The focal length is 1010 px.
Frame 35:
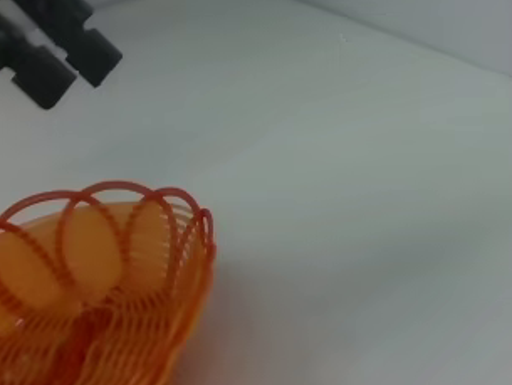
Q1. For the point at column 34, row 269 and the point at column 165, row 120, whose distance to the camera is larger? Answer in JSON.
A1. {"result": "point at column 165, row 120"}

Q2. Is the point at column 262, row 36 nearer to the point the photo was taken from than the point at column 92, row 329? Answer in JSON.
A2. {"result": false}

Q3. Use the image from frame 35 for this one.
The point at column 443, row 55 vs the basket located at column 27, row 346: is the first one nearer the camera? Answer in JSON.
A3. {"result": false}

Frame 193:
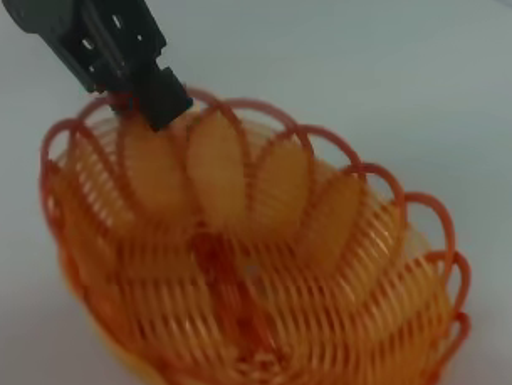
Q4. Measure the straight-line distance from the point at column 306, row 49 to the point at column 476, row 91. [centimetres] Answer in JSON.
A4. {"result_cm": 10.6}

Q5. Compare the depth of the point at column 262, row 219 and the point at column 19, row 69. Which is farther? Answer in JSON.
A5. {"result": "point at column 19, row 69"}

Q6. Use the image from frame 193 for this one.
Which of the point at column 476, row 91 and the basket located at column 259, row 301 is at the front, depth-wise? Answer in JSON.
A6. {"result": "basket located at column 259, row 301"}

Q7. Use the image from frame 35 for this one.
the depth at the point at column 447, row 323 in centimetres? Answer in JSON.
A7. {"result_cm": 41.6}

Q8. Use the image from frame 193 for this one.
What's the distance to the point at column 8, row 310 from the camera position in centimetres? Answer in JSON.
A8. {"result_cm": 37.8}

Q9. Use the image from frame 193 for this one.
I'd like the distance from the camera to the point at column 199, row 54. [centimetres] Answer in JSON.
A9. {"result_cm": 57.8}

